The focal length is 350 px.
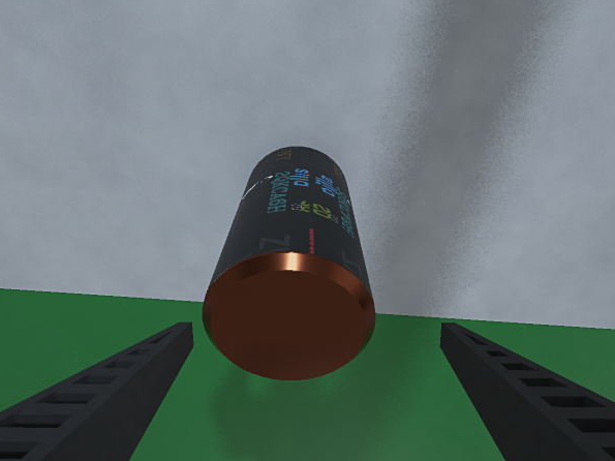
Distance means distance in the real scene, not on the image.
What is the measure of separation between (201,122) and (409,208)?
0.14 meters

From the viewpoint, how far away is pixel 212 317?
126mm

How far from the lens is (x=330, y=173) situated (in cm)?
19.3

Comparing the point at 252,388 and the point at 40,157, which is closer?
the point at 40,157

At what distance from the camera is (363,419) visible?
0.37 metres

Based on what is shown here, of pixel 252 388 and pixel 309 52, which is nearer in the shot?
pixel 309 52

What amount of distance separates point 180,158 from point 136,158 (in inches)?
1.08

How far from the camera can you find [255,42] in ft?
0.62

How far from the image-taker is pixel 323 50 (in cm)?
19.1

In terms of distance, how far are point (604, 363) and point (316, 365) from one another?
33.8cm

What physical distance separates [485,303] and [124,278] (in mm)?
289

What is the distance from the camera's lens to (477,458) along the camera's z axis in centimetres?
41.4

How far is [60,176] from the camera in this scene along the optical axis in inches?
9.02

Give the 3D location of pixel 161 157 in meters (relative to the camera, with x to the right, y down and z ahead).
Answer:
(-0.092, -0.046, 0.222)

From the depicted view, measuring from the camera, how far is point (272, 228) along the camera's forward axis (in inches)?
5.15

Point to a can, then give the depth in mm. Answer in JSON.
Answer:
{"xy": [291, 273], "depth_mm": 116}

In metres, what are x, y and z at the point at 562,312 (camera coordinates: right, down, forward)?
(0.212, 0.068, 0.290)

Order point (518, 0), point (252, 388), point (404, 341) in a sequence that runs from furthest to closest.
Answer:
point (252, 388) → point (404, 341) → point (518, 0)
